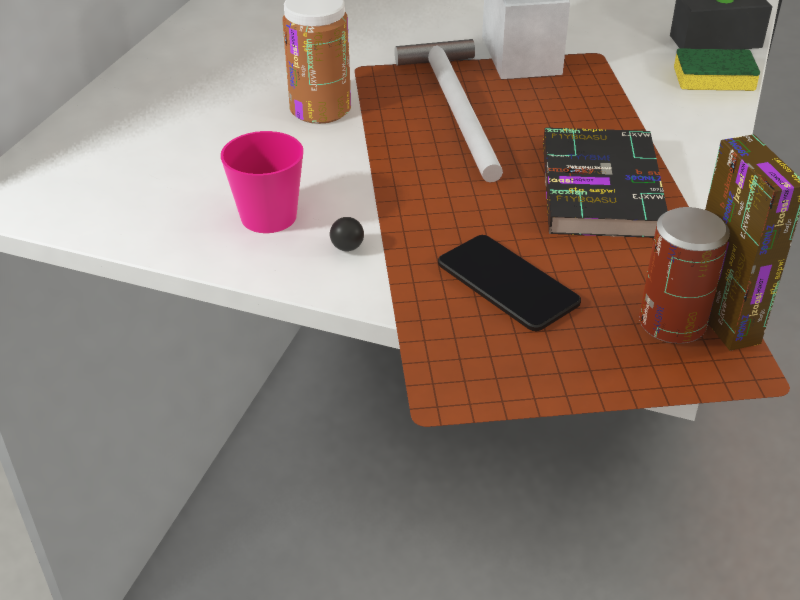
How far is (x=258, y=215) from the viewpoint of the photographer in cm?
113.8

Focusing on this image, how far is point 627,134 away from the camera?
4.162ft

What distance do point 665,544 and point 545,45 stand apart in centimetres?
101.3

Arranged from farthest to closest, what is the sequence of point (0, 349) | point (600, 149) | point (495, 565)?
1. point (495, 565)
2. point (0, 349)
3. point (600, 149)

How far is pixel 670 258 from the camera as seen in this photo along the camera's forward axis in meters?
0.954

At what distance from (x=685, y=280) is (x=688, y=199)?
273mm

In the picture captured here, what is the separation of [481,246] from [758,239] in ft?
1.003

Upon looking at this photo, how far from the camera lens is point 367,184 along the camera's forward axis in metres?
1.231

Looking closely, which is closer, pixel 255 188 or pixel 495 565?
pixel 255 188

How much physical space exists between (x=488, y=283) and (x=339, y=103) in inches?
14.99

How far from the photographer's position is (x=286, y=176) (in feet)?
3.635

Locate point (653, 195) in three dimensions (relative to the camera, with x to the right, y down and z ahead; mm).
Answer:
(285, -117, 1169)

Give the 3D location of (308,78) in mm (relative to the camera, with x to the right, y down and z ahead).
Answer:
(-114, -275, 1291)

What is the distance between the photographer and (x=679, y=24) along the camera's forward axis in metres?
1.480

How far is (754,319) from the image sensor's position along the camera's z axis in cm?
98.7

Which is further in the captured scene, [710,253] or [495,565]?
[495,565]

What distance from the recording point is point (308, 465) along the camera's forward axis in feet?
6.871
